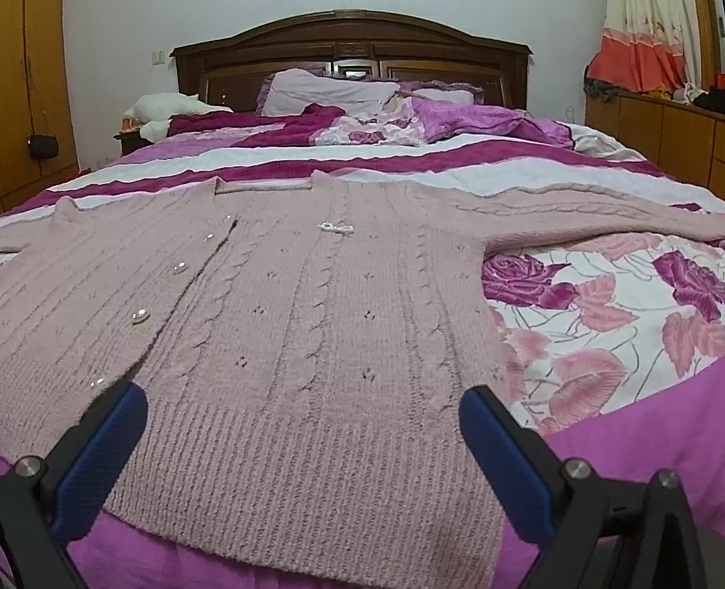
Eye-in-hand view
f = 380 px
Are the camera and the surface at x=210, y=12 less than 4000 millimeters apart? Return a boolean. True
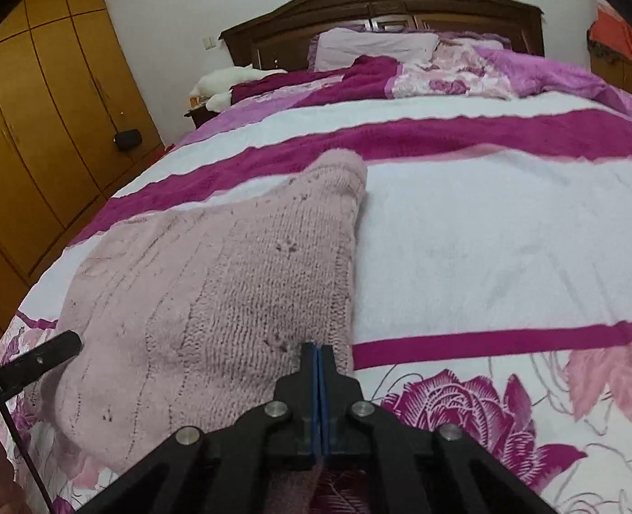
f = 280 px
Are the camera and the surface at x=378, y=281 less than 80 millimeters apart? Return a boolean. False
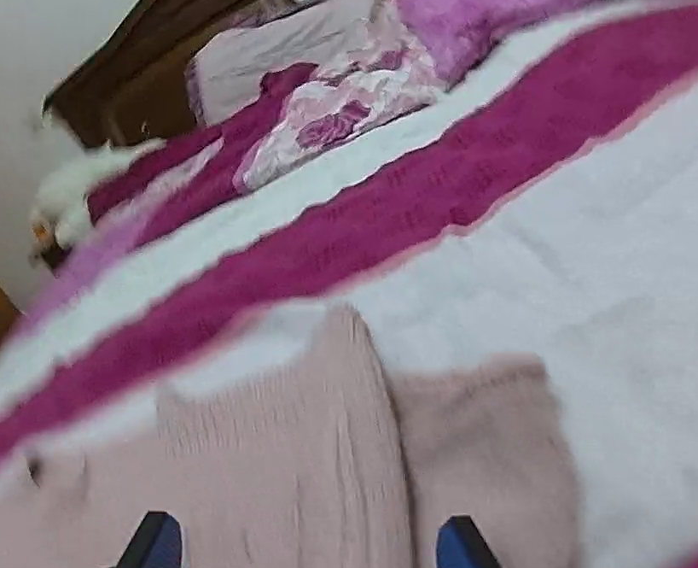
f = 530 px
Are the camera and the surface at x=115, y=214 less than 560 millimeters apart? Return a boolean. False
